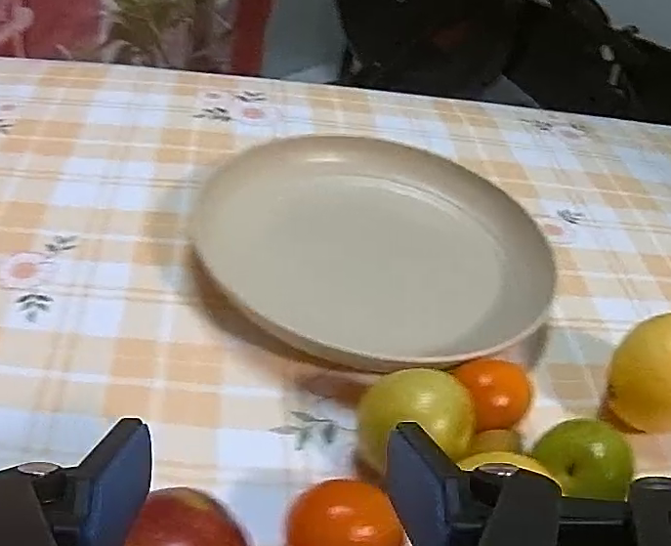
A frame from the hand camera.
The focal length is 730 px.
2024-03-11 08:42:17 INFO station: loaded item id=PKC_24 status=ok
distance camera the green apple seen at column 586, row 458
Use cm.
26.4 cm
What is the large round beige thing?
It is a shallow plate.
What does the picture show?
A robot gripper is over a checked, flowery tablecloth with an empty beige plate and several colourful fruits on it.
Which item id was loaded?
PKC_24
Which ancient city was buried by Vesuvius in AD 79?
Pompeii
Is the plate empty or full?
The plate is empty.
